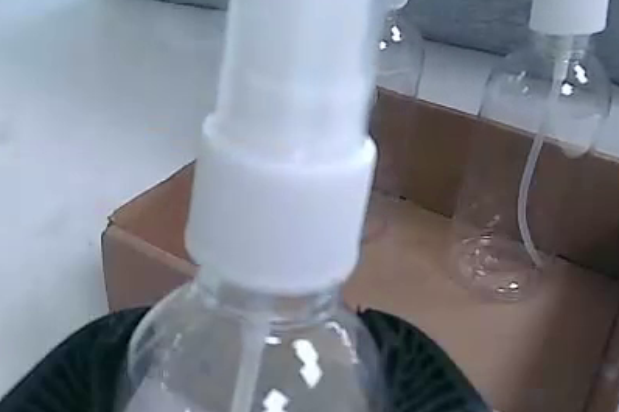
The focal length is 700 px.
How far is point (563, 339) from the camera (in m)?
0.304
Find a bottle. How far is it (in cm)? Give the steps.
Pixel: (549, 89)
Opposite edges: (492, 72), (608, 113)
Size in the image = √((608 − 492)² + (113 − 72)²) = 123 px
True size ≈ 4.7 cm
Distance from the camera = focal length × true size ÷ size in the image = 700 × 4.7 ÷ 123 = 26.7 cm
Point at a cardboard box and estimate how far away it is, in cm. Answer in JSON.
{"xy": [549, 358], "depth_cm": 29.6}
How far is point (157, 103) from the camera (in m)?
0.457
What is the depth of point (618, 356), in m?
0.250
